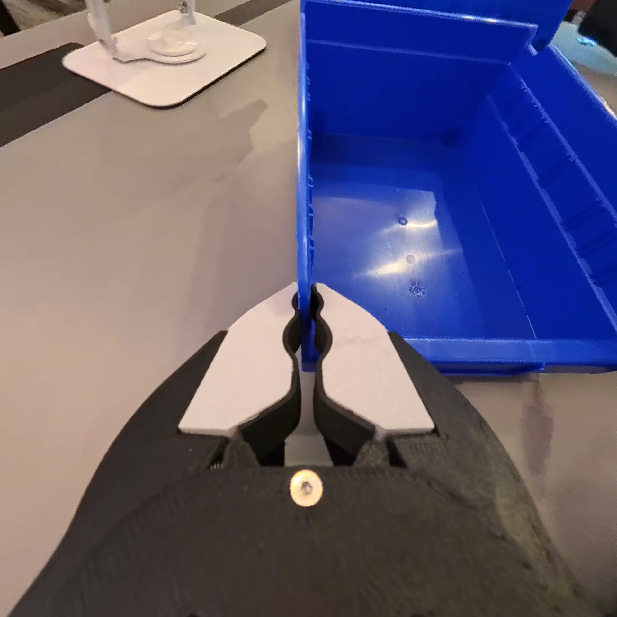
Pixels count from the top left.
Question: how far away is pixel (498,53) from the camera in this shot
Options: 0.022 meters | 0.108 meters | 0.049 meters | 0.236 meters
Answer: 0.236 meters

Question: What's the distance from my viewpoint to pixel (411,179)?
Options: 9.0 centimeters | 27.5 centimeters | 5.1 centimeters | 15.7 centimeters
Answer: 27.5 centimeters

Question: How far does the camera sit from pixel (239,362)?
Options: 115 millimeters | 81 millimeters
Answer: 81 millimeters

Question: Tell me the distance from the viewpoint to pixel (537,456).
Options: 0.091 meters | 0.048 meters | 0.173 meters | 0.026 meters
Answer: 0.173 meters

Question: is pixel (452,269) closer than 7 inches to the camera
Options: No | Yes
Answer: No

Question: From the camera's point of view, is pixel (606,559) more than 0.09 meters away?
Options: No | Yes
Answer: Yes

